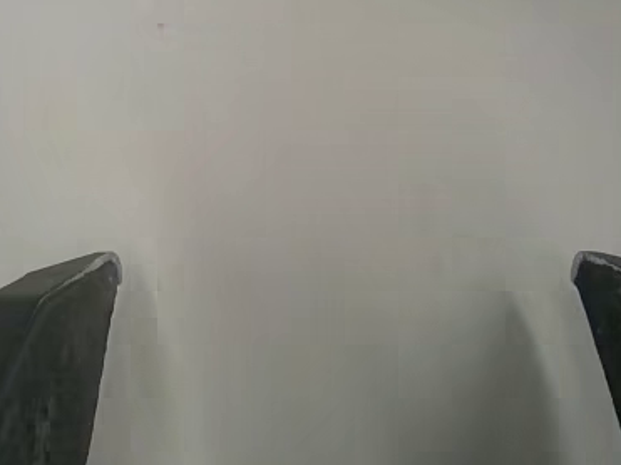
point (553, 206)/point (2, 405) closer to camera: point (2, 405)
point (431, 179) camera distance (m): 0.127
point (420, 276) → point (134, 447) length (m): 0.056
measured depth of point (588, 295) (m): 0.100
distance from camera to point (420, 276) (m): 0.118
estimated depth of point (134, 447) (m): 0.103
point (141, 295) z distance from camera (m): 0.112
